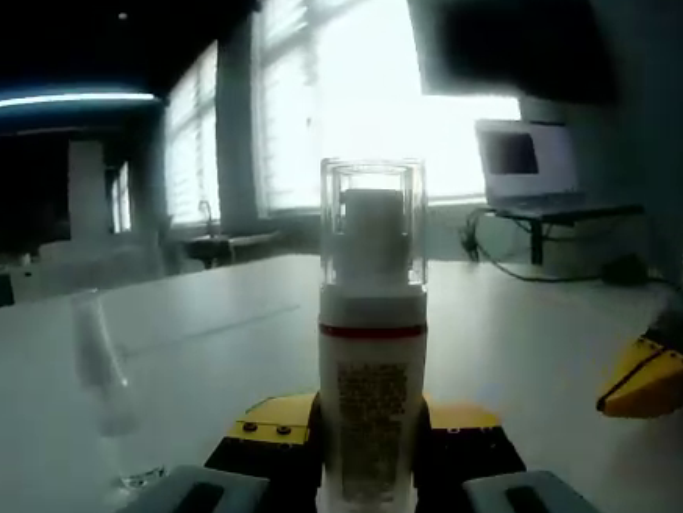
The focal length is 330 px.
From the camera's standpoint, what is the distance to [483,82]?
28.50 inches

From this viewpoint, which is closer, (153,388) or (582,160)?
(153,388)

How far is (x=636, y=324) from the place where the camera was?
262 mm

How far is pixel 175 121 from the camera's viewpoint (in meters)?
3.429

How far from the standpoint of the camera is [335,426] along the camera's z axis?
0.083 m

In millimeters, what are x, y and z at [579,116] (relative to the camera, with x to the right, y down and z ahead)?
(745, -443, 778)

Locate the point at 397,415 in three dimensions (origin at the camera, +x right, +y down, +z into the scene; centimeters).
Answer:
(1.5, 4.4, 8.3)

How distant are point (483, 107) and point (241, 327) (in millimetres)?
1195

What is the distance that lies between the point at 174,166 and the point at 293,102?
2318 mm

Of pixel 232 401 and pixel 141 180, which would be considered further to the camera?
pixel 141 180

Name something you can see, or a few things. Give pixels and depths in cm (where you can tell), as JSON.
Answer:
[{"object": "pump bottle", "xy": [371, 405], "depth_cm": 8.2}, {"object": "clear cover", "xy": [374, 222]}]

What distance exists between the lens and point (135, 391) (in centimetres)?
25.8

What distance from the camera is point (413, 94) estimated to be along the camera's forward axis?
1.354 metres

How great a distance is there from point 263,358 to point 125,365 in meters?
0.175

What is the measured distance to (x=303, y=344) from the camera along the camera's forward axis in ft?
1.236

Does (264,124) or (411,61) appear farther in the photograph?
(264,124)

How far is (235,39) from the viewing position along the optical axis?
7.703 feet

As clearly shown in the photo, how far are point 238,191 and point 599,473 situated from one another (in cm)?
263.0
